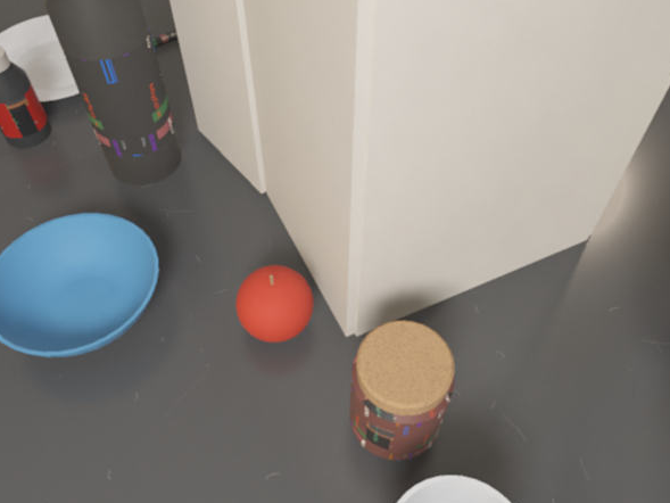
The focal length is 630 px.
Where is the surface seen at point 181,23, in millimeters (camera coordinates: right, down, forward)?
(-140, -207, 570)

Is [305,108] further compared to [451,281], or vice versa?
[451,281]

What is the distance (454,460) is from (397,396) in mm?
108

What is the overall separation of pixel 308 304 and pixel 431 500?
176 mm

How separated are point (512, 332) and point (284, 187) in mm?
233

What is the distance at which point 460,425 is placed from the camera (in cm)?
48.7

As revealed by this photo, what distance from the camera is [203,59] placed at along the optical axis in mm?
572

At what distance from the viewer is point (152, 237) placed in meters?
0.598

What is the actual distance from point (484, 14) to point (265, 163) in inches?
11.98

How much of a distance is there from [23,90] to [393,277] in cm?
42.6

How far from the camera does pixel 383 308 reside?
0.519 meters

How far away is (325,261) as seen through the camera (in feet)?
1.666

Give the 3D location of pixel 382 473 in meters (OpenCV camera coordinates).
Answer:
(0.035, 0.165, 0.464)

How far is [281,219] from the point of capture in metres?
0.611

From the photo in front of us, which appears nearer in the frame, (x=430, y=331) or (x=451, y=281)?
(x=430, y=331)

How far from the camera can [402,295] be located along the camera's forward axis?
51.5 cm

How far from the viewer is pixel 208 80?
0.587m

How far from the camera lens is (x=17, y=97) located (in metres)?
0.626

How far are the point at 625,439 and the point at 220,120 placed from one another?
454 millimetres

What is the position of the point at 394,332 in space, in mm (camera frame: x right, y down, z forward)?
(40, 55, 427)
